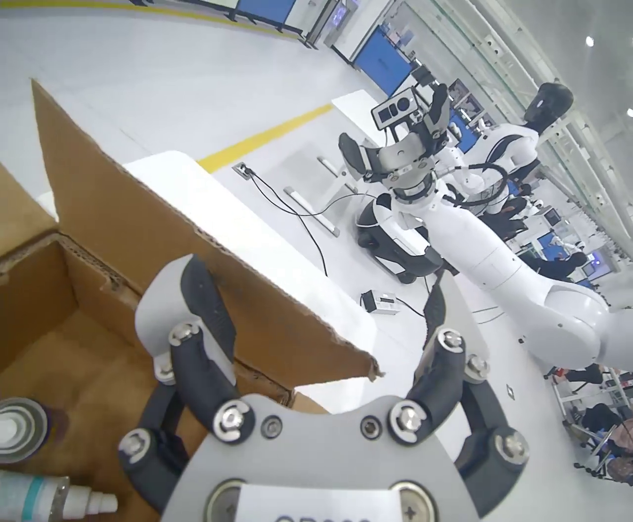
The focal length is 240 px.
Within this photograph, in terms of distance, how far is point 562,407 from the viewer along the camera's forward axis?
109.62 inches

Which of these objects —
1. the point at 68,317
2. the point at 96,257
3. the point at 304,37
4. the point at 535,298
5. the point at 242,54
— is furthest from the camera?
the point at 304,37

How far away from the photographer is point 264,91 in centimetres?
233.7

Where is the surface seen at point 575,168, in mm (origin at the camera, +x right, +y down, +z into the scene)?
(6746, -2477, 5684)

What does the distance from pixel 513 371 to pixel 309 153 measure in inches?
123.27

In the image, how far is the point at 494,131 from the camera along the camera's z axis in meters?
1.327

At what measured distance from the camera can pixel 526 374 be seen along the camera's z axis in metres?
2.633

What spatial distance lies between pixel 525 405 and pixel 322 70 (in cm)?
564.5

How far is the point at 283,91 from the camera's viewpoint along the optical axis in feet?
8.570

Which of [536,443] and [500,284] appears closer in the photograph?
[500,284]

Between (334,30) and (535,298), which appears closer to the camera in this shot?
(535,298)

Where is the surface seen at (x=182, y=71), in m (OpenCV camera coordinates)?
(-1.069, -1.449, 1.701)

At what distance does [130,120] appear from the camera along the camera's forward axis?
4.022 ft

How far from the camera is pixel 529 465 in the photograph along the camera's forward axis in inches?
72.52

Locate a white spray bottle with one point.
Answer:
(45, 498)

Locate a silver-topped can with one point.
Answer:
(18, 429)

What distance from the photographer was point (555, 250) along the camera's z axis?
4.601m

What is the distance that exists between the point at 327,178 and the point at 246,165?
792mm

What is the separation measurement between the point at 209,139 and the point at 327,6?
5170mm
